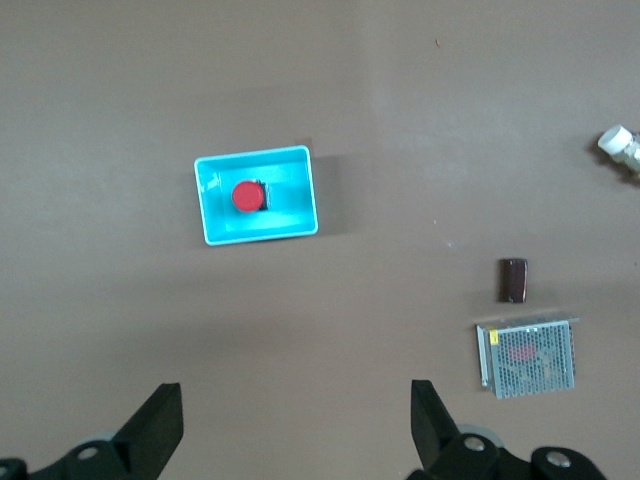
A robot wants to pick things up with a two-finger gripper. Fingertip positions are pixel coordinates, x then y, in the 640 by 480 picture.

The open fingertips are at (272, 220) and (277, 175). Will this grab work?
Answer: No

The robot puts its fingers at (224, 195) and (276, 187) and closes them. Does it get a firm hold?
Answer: Yes

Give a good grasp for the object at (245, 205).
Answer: [[250, 219], [252, 173]]

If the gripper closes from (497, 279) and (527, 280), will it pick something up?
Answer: Yes

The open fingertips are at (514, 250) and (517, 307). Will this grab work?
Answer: Yes

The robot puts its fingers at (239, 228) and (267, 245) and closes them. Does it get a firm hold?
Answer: No

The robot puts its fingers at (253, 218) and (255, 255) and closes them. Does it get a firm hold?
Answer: Yes

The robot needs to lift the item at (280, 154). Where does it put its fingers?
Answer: [[254, 147], [257, 168]]

